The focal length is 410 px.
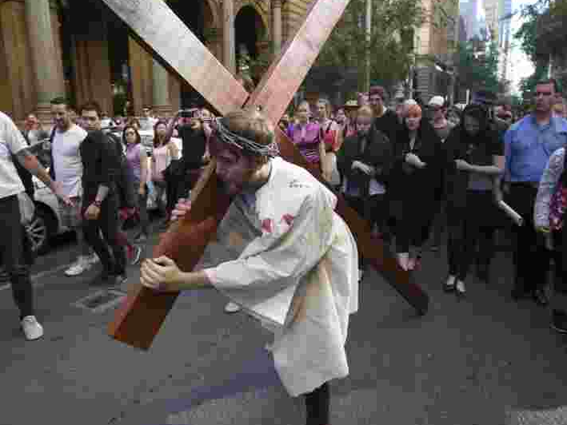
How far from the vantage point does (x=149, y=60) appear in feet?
50.2

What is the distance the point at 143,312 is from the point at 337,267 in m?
0.89

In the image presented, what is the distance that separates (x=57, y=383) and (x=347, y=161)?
11.4 feet

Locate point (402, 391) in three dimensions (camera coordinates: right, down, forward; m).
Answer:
(0.75, 1.14, 2.72)

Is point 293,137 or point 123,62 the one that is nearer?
point 293,137

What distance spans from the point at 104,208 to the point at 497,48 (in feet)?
210

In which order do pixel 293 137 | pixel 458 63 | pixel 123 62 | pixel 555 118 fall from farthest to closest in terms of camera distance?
pixel 458 63 > pixel 123 62 > pixel 293 137 > pixel 555 118

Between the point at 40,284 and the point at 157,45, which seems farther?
the point at 40,284

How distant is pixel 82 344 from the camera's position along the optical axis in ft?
10.5

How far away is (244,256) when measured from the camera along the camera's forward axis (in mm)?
1683

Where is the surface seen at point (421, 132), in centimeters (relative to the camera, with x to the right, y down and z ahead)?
(145, -86, 443)

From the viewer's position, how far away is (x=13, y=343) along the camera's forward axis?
3.19m

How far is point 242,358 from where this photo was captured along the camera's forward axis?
10.1 feet

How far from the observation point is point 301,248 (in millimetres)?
1634

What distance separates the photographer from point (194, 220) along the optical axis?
5.52 feet

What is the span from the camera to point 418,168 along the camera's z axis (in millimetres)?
4448

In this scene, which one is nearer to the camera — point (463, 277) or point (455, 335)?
point (455, 335)

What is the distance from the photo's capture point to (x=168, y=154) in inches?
259

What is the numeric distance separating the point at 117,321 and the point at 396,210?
150 inches

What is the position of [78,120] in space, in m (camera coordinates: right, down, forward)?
(-2.98, -1.34, 5.71)

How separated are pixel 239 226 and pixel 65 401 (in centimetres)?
172

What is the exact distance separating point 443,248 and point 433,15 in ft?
176

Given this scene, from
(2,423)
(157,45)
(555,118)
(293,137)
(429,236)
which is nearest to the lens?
(157,45)
